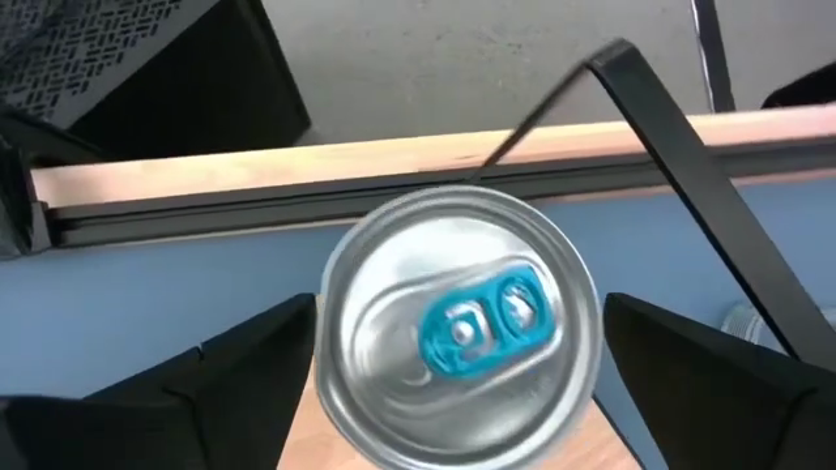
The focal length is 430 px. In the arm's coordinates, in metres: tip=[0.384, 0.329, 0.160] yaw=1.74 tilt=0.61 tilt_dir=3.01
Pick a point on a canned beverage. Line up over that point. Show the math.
Canned beverage: pixel (460, 320)
Where the gripper would land: (460, 313)
Offset right in the image ~ 0.001 m
Offset up in the image ~ -0.002 m
Image right, in the arm's axes = (cos(yaw), sin(yaw)) = (cos(1.74), sin(1.74)) = (-0.168, 0.986)
Image up, in the arm's axes = (-sin(yaw), cos(yaw)) = (-0.986, -0.168)
Move = offset right * image right + offset up * image up = 0.001 * (-0.168, 0.986) + (-0.002) * (-0.986, -0.168) = (0.002, 0.001) m
Target = tip + move = (0.384, 0.329) + (0.002, 0.001) = (0.386, 0.330) m
Distance to move = sqrt(0.002**2 + 0.001**2) = 0.002 m
Lined up before moving (within 0.02 m)? 0.002 < 0.02, so yes
